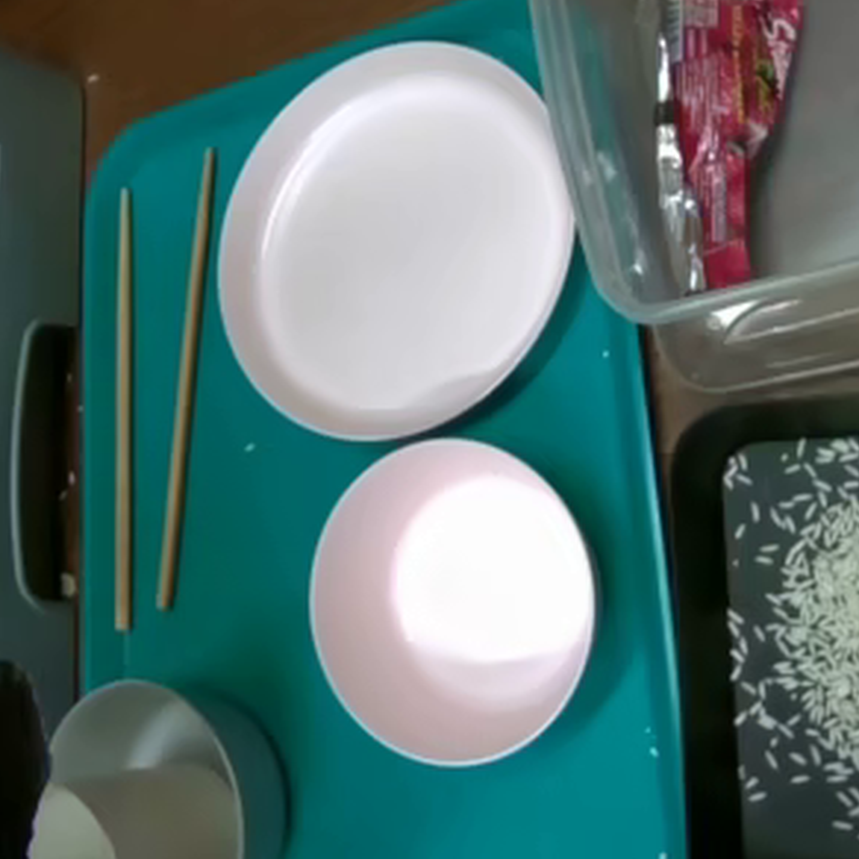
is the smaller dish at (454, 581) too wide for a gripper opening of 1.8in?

Yes

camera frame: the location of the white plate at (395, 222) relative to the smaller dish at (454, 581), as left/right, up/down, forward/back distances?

1.1in left, 6.2in up and 2.1in forward

